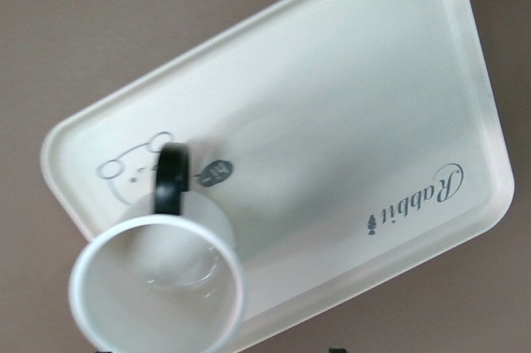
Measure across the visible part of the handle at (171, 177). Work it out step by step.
Physical size ~ 1.8 cm
Edge pixels: (156, 177), (188, 179)
Apparent size = sqrt((188 - 156)**2 + (179 - 177)**2) = 32 px
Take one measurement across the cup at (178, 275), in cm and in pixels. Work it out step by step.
Physical size ~ 9.0 cm
Edge pixels: (114, 225), (239, 323)
Apparent size = sqrt((239 - 114)**2 + (323 - 225)**2) = 159 px
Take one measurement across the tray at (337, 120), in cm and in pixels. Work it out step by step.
Physical size ~ 22.7 cm
Edge pixels: (228, 31), (359, 293)
Apparent size = sqrt((359 - 228)**2 + (293 - 31)**2) = 293 px
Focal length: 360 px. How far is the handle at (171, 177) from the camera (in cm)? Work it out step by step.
Depth = focal length * physical size / apparent size = 360 * 1.8 / 32 = 20.2 cm
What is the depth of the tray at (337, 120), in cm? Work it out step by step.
Depth = focal length * physical size / apparent size = 360 * 22.7 / 293 = 27.9 cm
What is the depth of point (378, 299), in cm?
31.5
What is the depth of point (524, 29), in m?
0.256
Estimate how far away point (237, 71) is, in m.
0.248
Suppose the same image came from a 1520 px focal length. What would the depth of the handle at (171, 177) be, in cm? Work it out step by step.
Depth = focal length * physical size / apparent size = 1520 * 1.8 / 32 = 85.5 cm
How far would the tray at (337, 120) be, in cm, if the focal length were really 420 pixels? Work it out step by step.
Depth = focal length * physical size / apparent size = 420 * 22.7 / 293 = 32.5 cm
